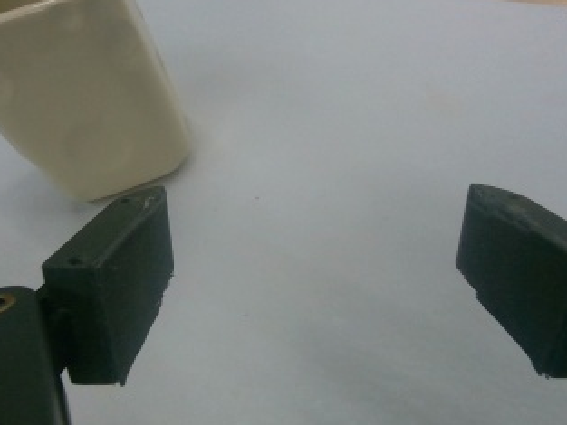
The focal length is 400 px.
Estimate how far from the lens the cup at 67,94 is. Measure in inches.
approx. 6.9 inches
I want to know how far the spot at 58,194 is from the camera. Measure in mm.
approx. 243 millimetres
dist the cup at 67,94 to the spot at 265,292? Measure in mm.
approx. 126 millimetres
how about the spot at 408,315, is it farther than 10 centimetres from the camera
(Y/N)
Y
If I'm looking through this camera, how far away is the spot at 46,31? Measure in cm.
approx. 15.6 centimetres
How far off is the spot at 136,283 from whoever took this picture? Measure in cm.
approx. 7.9 centimetres
